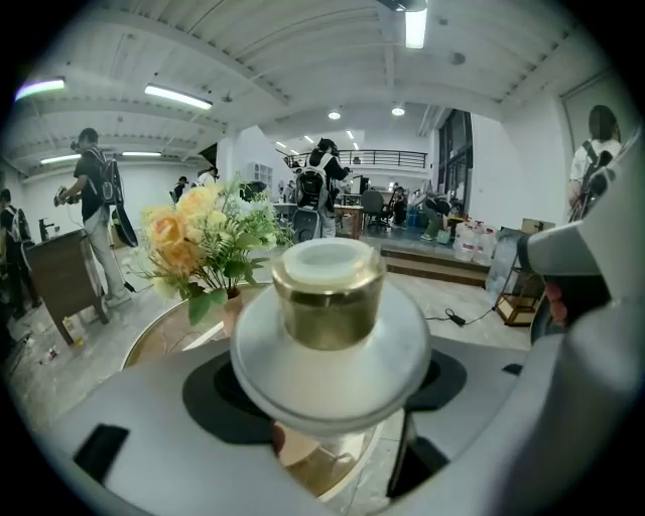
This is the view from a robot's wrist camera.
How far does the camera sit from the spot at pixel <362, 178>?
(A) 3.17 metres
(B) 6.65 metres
(A)
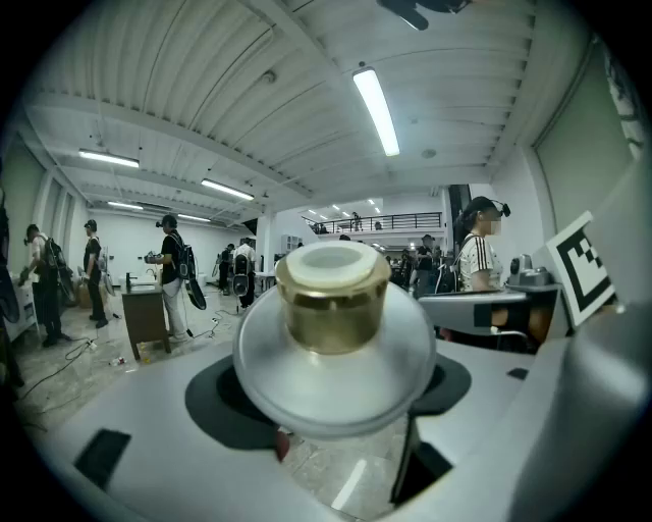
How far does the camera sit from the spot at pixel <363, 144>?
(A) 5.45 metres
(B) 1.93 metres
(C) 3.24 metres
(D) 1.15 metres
(B)
